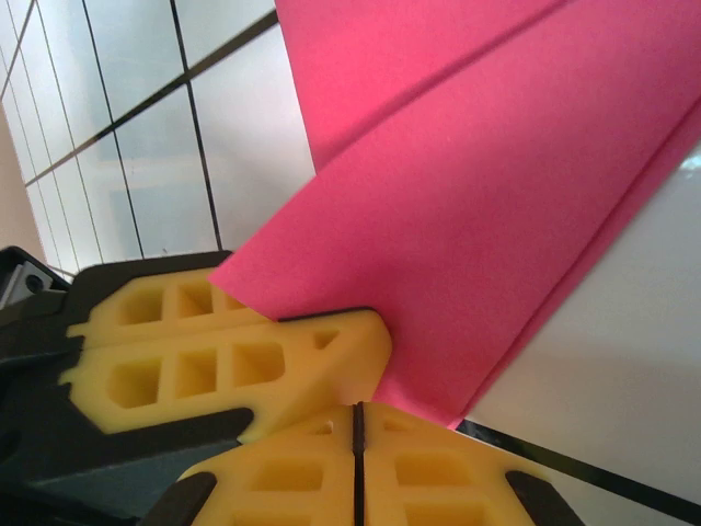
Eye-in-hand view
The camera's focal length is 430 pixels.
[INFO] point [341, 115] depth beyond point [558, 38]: 4 cm.
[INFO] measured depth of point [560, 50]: 6 cm.
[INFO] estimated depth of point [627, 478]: 7 cm.
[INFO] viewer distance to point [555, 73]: 6 cm.
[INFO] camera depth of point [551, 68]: 6 cm.
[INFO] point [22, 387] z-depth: 9 cm.
